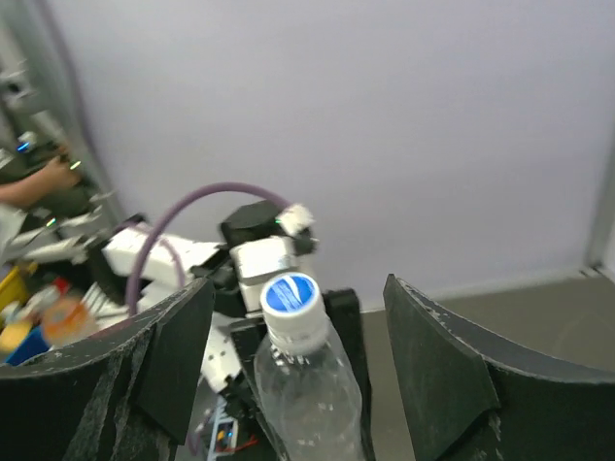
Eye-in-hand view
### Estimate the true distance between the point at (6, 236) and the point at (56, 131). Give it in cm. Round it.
21

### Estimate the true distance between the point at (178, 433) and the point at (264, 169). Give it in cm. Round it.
67

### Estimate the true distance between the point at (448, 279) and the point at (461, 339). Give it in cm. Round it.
88

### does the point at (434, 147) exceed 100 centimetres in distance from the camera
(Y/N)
N

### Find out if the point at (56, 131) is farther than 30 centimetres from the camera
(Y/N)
Y

